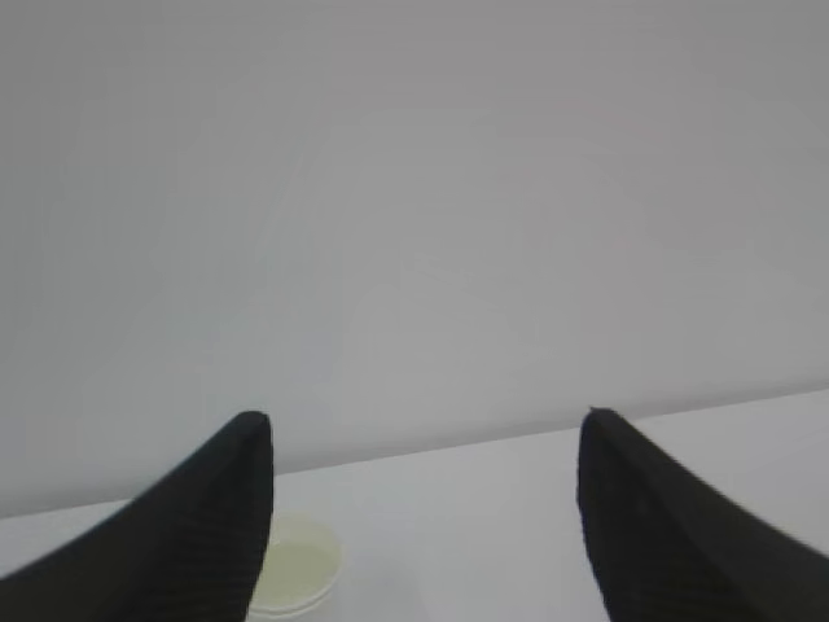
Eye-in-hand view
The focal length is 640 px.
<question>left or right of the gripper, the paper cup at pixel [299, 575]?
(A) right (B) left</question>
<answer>B</answer>
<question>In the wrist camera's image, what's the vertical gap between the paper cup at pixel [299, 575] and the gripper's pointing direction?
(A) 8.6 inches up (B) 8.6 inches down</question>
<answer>B</answer>
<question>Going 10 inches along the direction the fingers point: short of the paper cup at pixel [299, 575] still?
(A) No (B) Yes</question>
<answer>A</answer>
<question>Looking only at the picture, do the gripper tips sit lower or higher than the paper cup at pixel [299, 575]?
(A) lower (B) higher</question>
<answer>B</answer>
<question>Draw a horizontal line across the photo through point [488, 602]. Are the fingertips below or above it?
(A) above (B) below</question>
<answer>A</answer>
